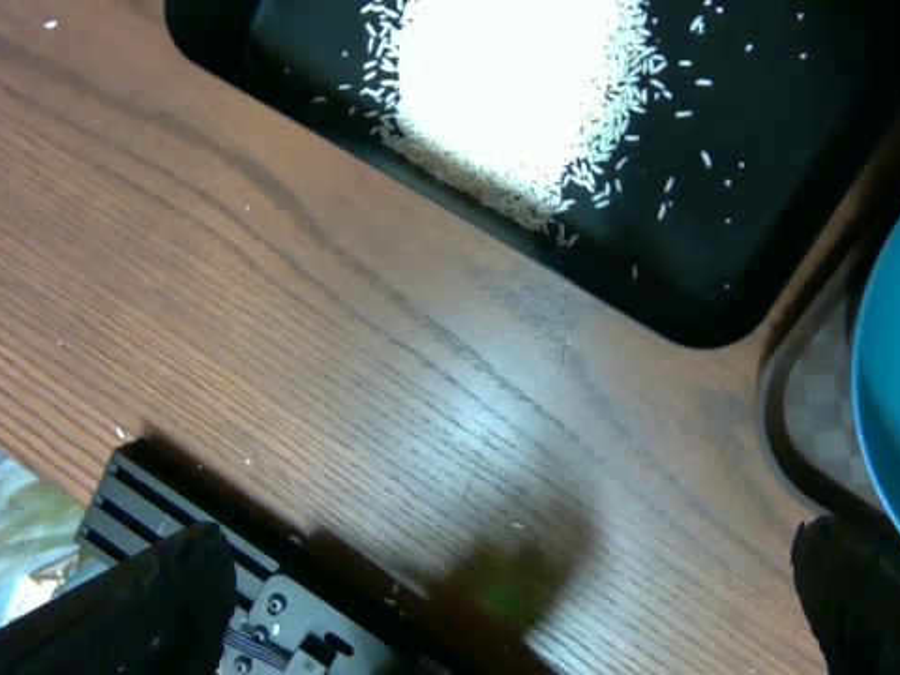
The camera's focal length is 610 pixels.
**how much further forward from fingertips to the black tray at pixel (794,113)
Use a full sentence.**
The approach depth from the fingertips to the black tray at pixel (794,113) is about 0.187 metres.

**How far must I translate sideways so my jaws align with the black tray at pixel (794,113)? Use a full sentence.**
The arm's lateral step to align the jaws with the black tray at pixel (794,113) is 0.114 metres right.

**Which one, up or down in the camera frame, makes the tool point straight at the black tray at pixel (794,113)? Use a full sentence.**
As shown by the wrist cam, the gripper reaches the black tray at pixel (794,113) in aim by moving up.

